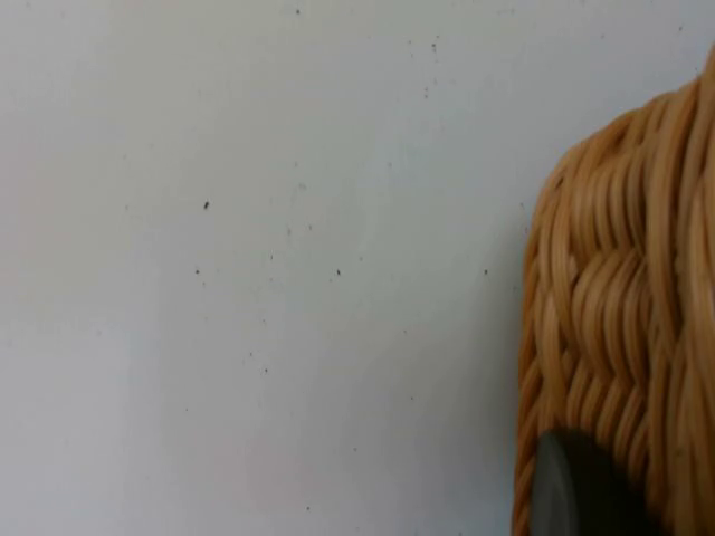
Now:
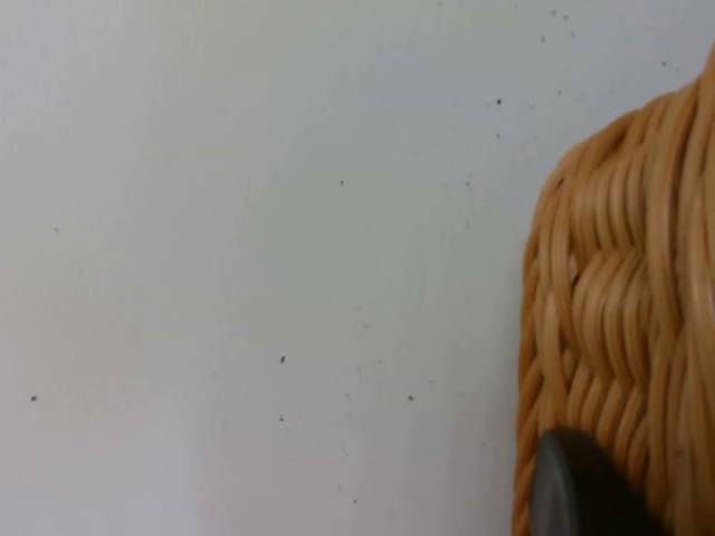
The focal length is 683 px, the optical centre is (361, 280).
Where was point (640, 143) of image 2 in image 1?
moved
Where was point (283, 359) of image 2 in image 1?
[208, 204]
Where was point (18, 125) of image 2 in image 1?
out of view
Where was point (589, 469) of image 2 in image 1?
on the gripper
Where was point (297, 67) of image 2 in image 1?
out of view
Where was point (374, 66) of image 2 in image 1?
out of view
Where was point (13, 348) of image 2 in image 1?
out of view
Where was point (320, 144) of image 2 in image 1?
out of view
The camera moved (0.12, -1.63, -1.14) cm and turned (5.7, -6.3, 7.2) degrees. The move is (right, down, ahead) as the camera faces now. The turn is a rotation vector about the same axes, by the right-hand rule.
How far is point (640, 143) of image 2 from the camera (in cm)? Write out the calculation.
In image 1: it moved, so can't triangulate
Estimated depth ≈ 11.9 cm
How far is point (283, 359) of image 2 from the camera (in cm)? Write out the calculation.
In image 1: (208, 204)
Lens distortion: small
Without the rotation = (208, 204) rotated by (-5.7, 6.3, -7.2) degrees = (282, 288)
Shift in y = 288 - 359 = -71 px
Pixels from centre = 288 - 280 = 8 px
Depth = (focal length · move down - pixels from centre · move ahead) / shift = (683 · (-1.63) - 8 · (-1.14)) / (-71) = (-1113.29 - (-9.12)) / (-71) = -1104.17 / (-71) = 15.6 cm
